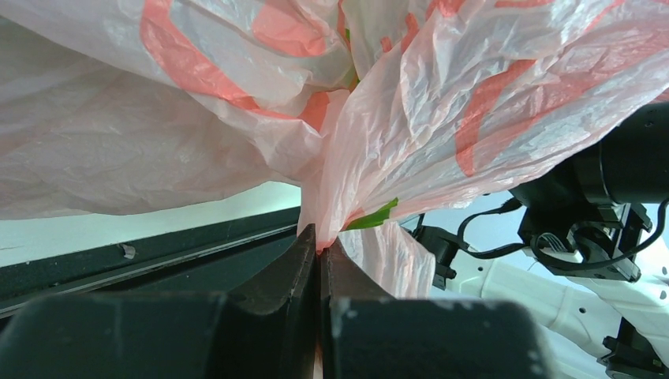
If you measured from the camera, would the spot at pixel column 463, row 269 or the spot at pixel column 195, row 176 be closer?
spot at pixel column 195, row 176

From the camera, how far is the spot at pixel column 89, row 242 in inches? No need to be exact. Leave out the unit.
8

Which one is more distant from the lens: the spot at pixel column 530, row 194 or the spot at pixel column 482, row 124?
spot at pixel column 530, row 194

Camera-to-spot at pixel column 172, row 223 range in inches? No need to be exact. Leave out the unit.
10

